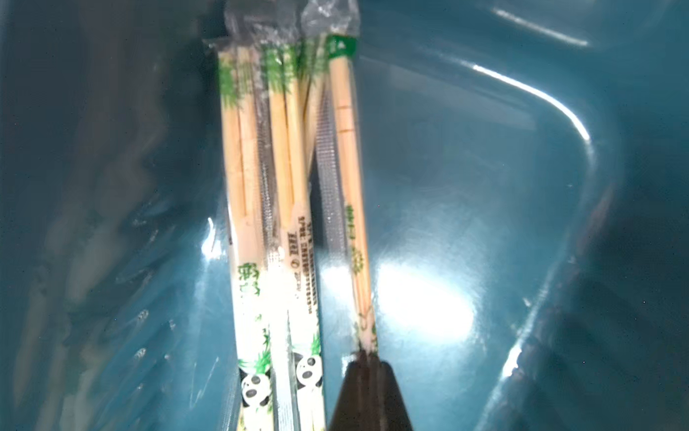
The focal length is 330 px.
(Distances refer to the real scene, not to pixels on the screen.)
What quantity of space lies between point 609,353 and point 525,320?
0.096ft

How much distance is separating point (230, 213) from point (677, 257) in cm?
13.0

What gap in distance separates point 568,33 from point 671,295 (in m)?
0.075

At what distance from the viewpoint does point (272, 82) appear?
9.4 cm

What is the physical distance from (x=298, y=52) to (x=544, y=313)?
0.126 meters

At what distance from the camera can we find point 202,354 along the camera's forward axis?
0.146m

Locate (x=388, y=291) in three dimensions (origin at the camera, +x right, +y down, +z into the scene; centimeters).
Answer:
(1.8, 2.8, 13.1)

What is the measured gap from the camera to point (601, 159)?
108 millimetres

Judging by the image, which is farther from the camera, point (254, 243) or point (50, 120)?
point (254, 243)

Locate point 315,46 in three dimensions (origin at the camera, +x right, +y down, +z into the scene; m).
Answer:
(-0.008, -0.046, 0.094)

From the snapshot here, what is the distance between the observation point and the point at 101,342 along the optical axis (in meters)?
0.100

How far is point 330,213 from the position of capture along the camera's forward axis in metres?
0.110

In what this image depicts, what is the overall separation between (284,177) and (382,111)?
0.128 feet

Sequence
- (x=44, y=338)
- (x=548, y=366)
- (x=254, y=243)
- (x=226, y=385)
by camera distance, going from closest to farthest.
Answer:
(x=44, y=338), (x=254, y=243), (x=548, y=366), (x=226, y=385)

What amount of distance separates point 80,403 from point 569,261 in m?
0.162

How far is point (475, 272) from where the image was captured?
0.413 ft

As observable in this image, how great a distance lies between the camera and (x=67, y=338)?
0.288ft

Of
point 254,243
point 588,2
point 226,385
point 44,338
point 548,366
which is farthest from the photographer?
point 226,385

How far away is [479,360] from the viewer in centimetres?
13.9

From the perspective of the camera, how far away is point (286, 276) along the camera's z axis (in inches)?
4.25

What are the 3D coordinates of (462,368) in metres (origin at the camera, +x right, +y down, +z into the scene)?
(0.050, 0.059, 0.140)

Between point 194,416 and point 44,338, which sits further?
point 194,416

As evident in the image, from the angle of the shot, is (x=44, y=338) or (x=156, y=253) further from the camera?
(x=156, y=253)
